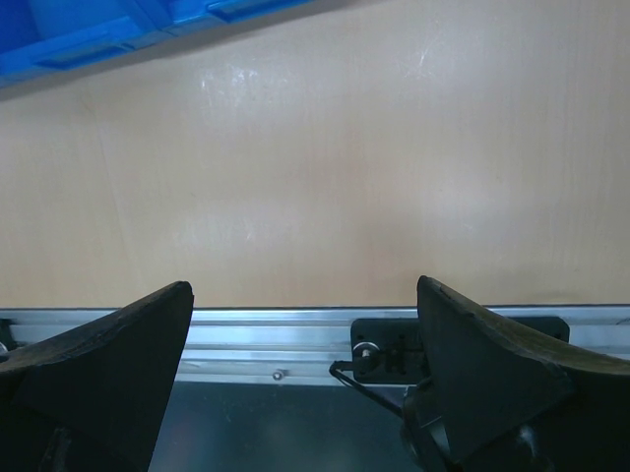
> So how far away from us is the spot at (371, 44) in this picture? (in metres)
0.312 m
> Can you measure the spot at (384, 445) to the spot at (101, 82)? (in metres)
0.461 m
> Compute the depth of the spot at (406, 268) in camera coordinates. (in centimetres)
36.1 cm
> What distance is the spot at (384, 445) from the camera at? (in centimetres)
41.7 cm
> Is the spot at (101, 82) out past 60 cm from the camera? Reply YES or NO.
NO
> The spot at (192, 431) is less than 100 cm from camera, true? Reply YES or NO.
YES
